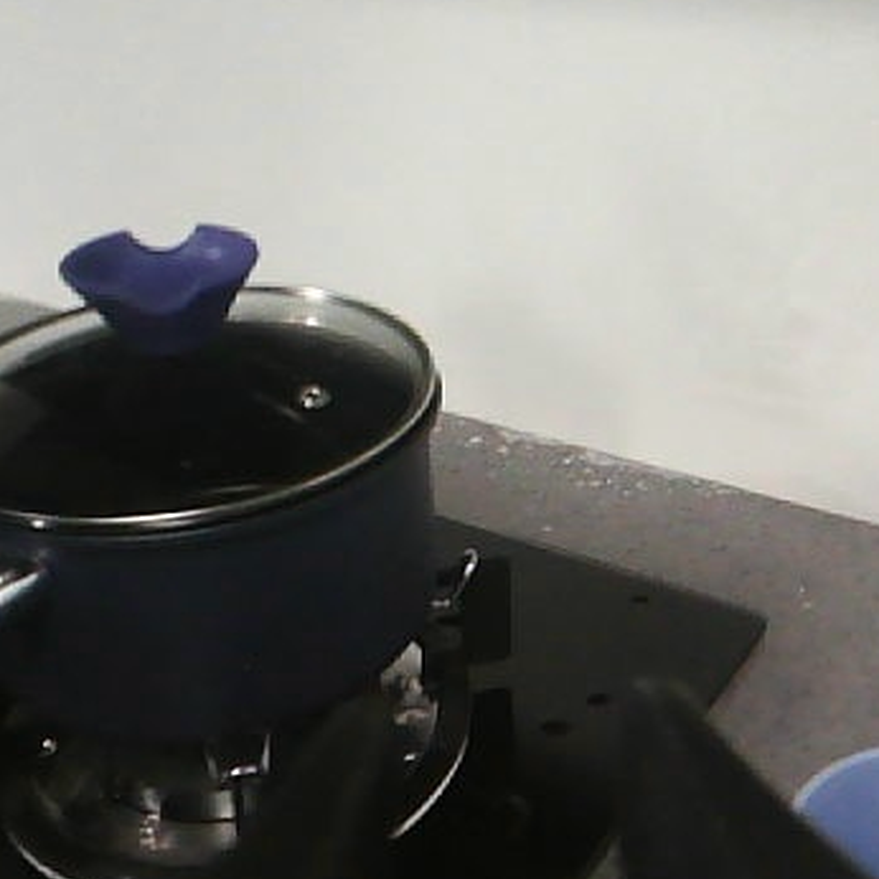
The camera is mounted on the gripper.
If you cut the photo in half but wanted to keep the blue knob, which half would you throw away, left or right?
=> right
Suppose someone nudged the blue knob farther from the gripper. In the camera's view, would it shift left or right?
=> left
